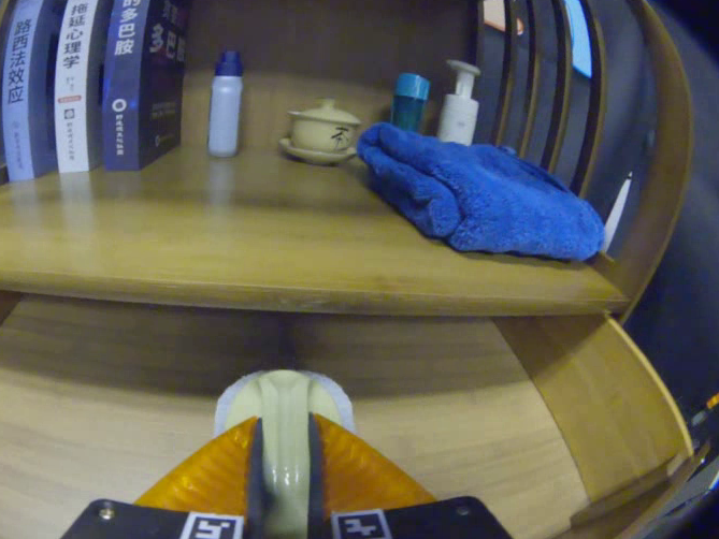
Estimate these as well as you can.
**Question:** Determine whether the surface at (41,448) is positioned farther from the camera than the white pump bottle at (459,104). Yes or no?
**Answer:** No.

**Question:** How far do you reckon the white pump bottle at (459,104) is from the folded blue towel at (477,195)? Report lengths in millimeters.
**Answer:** Approx. 262 mm.

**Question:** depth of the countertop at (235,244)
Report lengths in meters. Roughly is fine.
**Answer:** Approx. 0.16 m.

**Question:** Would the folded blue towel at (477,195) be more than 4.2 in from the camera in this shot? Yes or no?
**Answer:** Yes.

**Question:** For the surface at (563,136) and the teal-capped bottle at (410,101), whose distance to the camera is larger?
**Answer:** The teal-capped bottle at (410,101).

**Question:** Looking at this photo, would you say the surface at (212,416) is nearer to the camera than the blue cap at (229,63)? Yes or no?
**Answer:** Yes.

